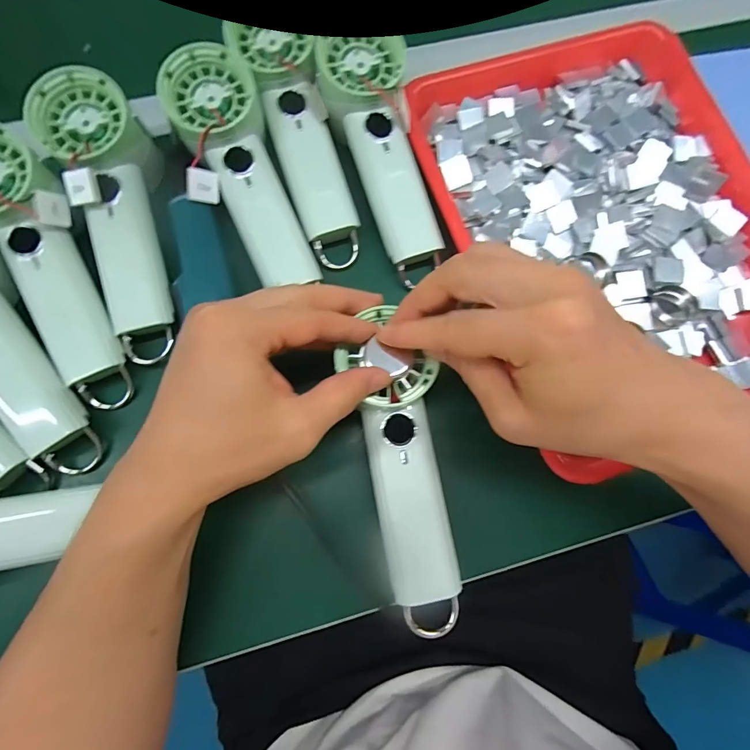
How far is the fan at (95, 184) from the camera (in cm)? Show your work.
Opposite edges: (53, 68), (173, 345)
Real size ≈ 21.6 cm
Size in pixels = √((173 - 53)² + (345 - 68)²) = 302 px
Focal length ≈ 400 px
Depth = focal length × real size / size in pixels = 400 × 21.6 / 302 = 28.6 cm
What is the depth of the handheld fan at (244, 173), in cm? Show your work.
Opposite edges: (185, 45), (304, 283)
Real size ≈ 19.1 cm
Size in pixels = √((304 - 185)² + (283 - 45)²) = 266 px
Depth = focal length × real size / size in pixels = 400 × 19.1 / 266 = 28.7 cm
